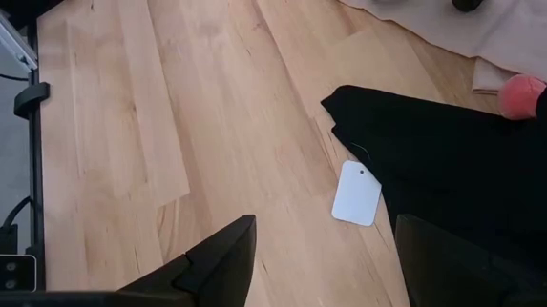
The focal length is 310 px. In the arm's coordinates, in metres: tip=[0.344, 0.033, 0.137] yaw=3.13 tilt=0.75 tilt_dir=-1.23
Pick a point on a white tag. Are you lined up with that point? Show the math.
White tag: at (357, 194)
Going straight down, the gripper lands at: (374, 257)
Error right in the picture ≈ -0.010 m
Error up in the picture ≈ 0.052 m
Picture right, in the arm's axes = (cos(yaw), sin(yaw)) = (cos(3.13), sin(3.13)) = (-1.000, 0.012)
Picture up, in the arm's axes = (-sin(yaw), cos(yaw)) = (-0.012, -1.000)
Move = error right · picture right + error up · picture up = -0.010 · (-1.000, 0.012) + 0.052 · (-0.012, -1.000) = (0.009, -0.052) m
New position = tip + move = (0.344, 0.033) + (0.009, -0.052) = (0.353, -0.019) m
Length of the move = √(0.009² + (-0.052)²) = 0.053 m
Lined up (within 0.02 m)? 0.053 ≥ 0.02, so no
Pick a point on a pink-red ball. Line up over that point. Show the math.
Pink-red ball: at (521, 97)
Going straight down, the gripper lands at: (374, 257)
Error right in the picture ≈ 0.116 m
Error up in the picture ≈ 0.107 m
Picture right, in the arm's axes = (cos(yaw), sin(yaw)) = (cos(3.13), sin(3.13)) = (-1.000, 0.012)
Picture up, in the arm's axes = (-sin(yaw), cos(yaw)) = (-0.012, -1.000)
Move = error right · picture right + error up · picture up = 0.116 · (-1.000, 0.012) + 0.107 · (-0.012, -1.000) = (-0.117, -0.106) m
New position = tip + move = (0.344, 0.033) + (-0.117, -0.106) = (0.227, -0.073) m
Length of the move = √((-0.117)² + (-0.106)²) = 0.158 m
Lined up before the move (within 0.02 m)? 0.158 ≥ 0.02, so no
